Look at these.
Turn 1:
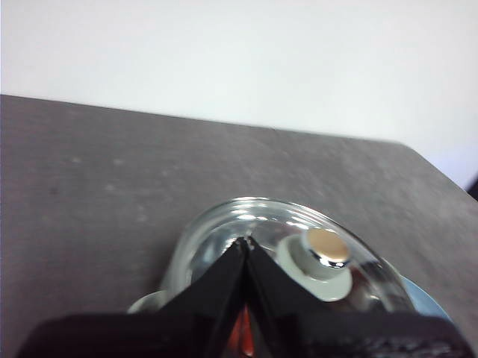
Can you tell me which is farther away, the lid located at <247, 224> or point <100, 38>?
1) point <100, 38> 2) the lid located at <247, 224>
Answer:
1
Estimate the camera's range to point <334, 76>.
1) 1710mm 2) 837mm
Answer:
2
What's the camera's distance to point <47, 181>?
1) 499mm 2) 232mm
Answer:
1
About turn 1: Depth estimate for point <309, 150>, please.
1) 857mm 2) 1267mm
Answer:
1
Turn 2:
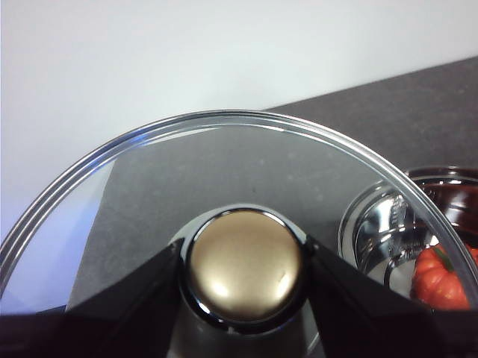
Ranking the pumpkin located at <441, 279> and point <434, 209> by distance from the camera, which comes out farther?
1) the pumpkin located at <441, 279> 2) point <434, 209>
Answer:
1
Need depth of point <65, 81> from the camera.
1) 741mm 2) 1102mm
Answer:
1
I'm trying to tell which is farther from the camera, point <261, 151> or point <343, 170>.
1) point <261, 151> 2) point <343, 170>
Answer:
1
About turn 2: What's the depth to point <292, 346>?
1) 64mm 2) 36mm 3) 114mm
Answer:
3
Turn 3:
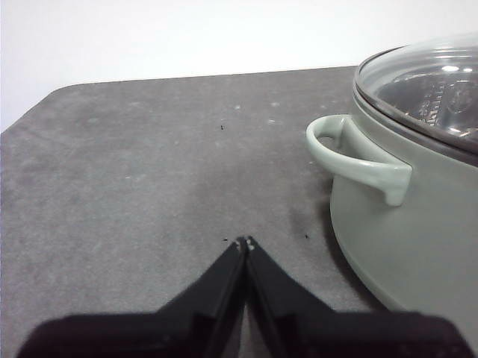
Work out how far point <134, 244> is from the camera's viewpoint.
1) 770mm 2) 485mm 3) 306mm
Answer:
3
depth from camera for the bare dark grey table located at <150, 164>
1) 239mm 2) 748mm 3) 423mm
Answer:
3
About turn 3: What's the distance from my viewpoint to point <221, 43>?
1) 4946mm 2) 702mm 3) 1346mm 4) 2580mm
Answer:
2
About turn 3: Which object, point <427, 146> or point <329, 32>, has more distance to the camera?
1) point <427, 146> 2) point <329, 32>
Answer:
2
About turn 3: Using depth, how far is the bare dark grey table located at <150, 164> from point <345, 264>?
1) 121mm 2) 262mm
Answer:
2
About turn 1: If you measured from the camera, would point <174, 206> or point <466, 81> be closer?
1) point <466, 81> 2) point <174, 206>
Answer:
2
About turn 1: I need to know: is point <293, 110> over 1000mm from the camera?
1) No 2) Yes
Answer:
1
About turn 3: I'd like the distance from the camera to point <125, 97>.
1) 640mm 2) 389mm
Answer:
1
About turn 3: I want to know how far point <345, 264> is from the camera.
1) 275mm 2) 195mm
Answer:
1
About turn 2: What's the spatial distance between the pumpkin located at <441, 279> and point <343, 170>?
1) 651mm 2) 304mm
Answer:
2
